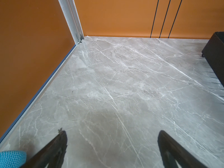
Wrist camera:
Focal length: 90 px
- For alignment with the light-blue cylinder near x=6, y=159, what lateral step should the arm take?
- 150 mm to the left, more or less.
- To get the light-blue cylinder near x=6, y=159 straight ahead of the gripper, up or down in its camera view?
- Down, as the camera sees it.
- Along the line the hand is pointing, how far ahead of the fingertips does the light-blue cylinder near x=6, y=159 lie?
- Close to 14 mm.
